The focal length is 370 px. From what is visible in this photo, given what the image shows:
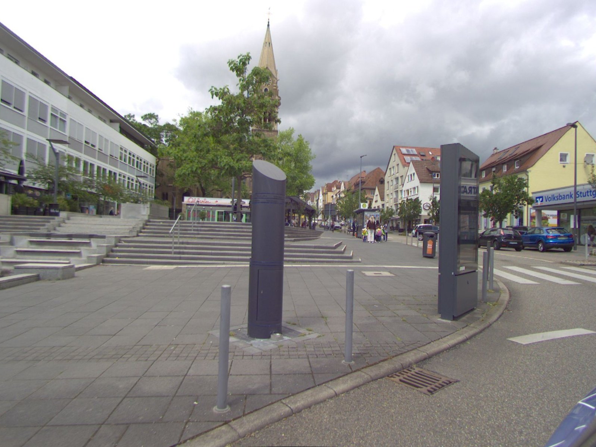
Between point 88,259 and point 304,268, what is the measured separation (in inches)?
270

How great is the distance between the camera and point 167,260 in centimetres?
1227

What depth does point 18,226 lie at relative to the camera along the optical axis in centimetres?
1551

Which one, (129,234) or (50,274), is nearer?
(50,274)

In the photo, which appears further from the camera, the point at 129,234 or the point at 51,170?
the point at 51,170

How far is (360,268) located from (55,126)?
111 feet

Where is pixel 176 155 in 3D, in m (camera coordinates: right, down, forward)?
(-5.95, -3.19, 17.97)

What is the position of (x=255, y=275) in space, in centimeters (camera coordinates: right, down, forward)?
(-114, 133, 988)

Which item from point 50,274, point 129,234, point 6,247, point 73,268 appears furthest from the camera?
point 129,234

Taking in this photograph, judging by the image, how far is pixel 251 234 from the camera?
1594 centimetres

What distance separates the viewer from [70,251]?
12320 mm

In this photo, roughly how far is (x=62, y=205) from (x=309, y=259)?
20.8 m

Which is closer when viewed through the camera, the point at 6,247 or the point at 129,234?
the point at 6,247

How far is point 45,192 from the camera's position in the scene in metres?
32.1

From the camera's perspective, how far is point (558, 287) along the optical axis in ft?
29.2

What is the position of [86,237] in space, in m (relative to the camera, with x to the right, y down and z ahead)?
(-7.87, 0.48, 13.63)

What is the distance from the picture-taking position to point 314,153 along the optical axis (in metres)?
69.5

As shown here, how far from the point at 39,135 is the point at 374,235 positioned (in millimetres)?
28745

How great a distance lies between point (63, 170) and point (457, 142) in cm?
3159

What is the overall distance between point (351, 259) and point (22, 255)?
436 inches

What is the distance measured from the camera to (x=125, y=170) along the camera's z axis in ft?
162

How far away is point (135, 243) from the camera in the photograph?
13.5 m

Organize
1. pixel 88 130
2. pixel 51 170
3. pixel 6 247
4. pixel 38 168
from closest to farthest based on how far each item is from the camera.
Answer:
pixel 6 247, pixel 38 168, pixel 51 170, pixel 88 130
